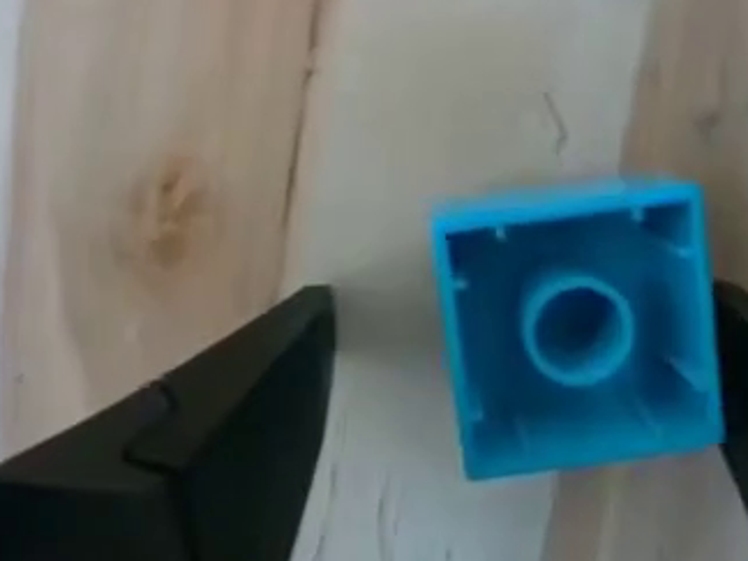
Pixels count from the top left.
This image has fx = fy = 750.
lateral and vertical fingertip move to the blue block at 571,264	right: 0.5 centimetres, up: 1.4 centimetres
